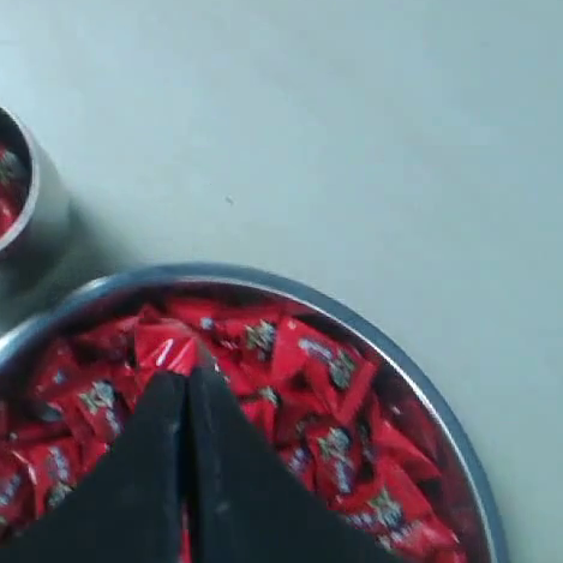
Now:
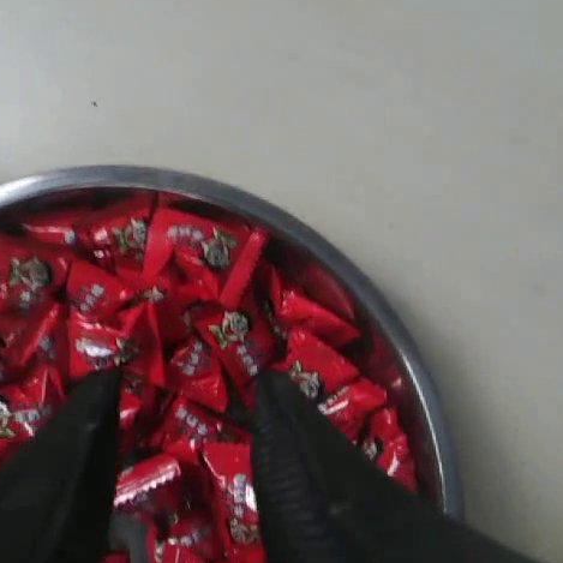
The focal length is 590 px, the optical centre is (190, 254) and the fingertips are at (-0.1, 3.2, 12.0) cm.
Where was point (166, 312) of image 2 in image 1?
[282, 416]
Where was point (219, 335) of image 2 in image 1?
[323, 448]
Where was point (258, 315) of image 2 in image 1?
[355, 435]
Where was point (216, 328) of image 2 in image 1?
[323, 441]
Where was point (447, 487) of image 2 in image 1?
out of view
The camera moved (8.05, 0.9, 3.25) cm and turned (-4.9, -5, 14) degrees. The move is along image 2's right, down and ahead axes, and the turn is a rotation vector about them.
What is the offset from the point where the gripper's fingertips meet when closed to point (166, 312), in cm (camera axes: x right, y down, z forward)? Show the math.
In image 1: (282, 416)
Lens distortion: small
Corrected for the turn = (282, 416) rotated by (4.9, 5, -14) degrees = (364, 333)
Shift in x = 364 - 166 = 198 px
Pixels from centre = 364 - 190 = 174 px
Depth = (focal length * move right - pixels from centre * move ahead) / shift = (590 * 8.05 - 174 * 3.25) / 198 = (4749.5 - 565.5) / 198 = 4184 / 198 = 21.1 cm
Right of the camera = (x - centre x) * depth / focal length = (166 - 190) * 21.1 / 590 = -0.9 cm
Down from the camera = (y - centre y) * depth / focal length = (312 - 254) * 21.1 / 590 = 2.1 cm
Offset = (right, down, depth) - fingertips = (-0.9, 2.1, 21.1) - (-0.1, 3.2, 12.0) = (-0.8, -1.1, 9.1) cm
Between the fingers? no
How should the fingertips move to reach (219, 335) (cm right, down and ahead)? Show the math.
In image 1: (323, 448)
Lens distortion: small
Corrected for the turn = (323, 448) rotated by (4.9, 5, -14) degrees = (412, 354)
Shift in x = 412 - 219 = 193 px
Pixels from centre = 412 - 190 = 222 px
Depth = (focal length * move right - pixels from centre * move ahead) / shift = (590 * 8.05 - 222 * 3.25) / 193 = (4749.5 - 721.5) / 193 = 4028 / 193 = 20.9 cm
Right of the camera = (x - centre x) * depth / focal length = (219 - 190) * 20.9 / 590 = 1.0 cm
Down from the camera = (y - centre y) * depth / focal length = (335 - 254) * 20.9 / 590 = 2.9 cm
Offset = (right, down, depth) - fingertips = (1.0, 2.9, 20.9) - (-0.1, 3.2, 12.0) = (1.1, -0.3, 8.9) cm
Between the fingers? no
